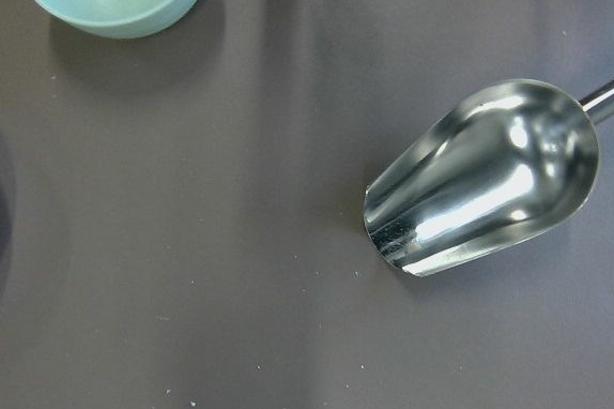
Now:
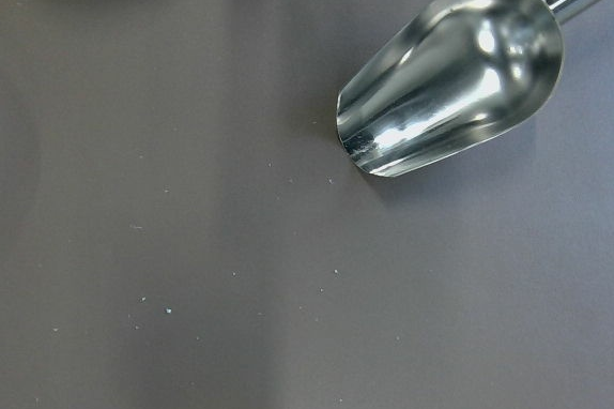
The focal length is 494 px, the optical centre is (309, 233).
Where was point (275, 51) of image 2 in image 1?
[302, 142]
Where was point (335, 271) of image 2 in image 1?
[362, 367]
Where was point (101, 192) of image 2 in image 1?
[128, 282]
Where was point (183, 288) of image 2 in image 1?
[208, 381]
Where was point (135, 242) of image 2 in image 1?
[161, 333]
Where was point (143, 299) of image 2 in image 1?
[168, 391]
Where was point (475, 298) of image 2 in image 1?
[508, 398]
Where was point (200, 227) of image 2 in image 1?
[226, 319]
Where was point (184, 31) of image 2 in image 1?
[213, 122]
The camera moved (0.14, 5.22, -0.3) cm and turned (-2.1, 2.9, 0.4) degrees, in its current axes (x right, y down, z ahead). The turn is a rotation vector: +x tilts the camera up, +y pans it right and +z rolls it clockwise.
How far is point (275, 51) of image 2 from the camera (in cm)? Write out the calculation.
Match in image 1: (302, 142)
Lens distortion: small
Without the rotation = (302, 142) rotated by (2.1, -2.9, -0.4) degrees = (276, 123)
Shift in y = 123 - 51 = 72 px
Pixels from centre = 123 - 233 = -110 px
Depth = (focal length · move down - pixels from centre · move ahead) / shift = (494 · 5.22 - (-110) · (-0.3)) / 72 = (2578.68 - 33) / 72 = 2545.68 / 72 = 35.4 cm
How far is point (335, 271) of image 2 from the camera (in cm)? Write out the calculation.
Match in image 1: (362, 367)
Lens distortion: small
Without the rotation = (362, 367) rotated by (2.1, -2.9, -0.4) degrees = (337, 347)
Shift in y = 347 - 271 = 76 px
Pixels from centre = 347 - 233 = 114 px
Depth = (focal length · move down - pixels from centre · move ahead) / shift = (494 · 5.22 - 114 · (-0.3)) / 76 = (2578.68 - (-34.2)) / 76 = 2612.88 / 76 = 34.4 cm
